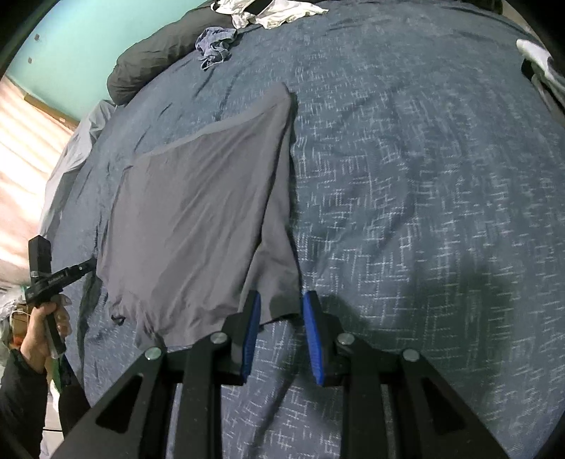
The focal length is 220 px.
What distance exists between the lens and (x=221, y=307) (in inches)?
6.64

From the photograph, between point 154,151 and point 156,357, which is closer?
point 156,357

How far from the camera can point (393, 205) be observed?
0.134 metres

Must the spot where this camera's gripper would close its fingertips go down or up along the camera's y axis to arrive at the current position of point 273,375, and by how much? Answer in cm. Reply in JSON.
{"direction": "down", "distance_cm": 5.4}

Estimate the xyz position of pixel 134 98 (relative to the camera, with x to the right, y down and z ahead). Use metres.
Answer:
(-0.680, -0.668, 0.659)

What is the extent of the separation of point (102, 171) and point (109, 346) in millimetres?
530

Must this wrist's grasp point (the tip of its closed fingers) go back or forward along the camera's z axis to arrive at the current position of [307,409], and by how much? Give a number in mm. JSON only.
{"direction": "back", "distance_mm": 19}

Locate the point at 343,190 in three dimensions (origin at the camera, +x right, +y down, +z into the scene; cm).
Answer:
(4.5, -3.9, 15.4)

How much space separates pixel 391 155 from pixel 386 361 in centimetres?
14.3

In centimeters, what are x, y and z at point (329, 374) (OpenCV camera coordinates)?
(1.6, 4.6, 6.5)

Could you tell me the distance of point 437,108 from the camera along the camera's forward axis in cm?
13.4

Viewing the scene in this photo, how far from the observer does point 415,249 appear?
12.0 centimetres

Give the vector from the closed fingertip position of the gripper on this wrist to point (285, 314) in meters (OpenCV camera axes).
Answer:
(0.001, 0.011, 0.012)

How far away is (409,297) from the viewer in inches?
4.43

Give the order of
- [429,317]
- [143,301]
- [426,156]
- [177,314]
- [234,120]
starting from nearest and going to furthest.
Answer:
[429,317] < [426,156] < [177,314] < [143,301] < [234,120]

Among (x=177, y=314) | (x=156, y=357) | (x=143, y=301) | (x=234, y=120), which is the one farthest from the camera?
(x=234, y=120)

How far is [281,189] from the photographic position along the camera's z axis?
0.174 meters

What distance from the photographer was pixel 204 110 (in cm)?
28.2

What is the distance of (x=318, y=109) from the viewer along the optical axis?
18.7 cm

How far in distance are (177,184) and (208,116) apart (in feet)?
0.393

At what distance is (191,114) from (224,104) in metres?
0.081

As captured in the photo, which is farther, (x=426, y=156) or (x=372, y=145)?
(x=372, y=145)

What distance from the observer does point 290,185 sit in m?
0.172

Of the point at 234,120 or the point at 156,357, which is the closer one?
the point at 156,357

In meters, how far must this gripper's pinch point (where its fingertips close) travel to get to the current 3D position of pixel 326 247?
0.048

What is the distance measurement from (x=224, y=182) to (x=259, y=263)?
0.093 metres

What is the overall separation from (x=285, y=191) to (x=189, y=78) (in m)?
0.502
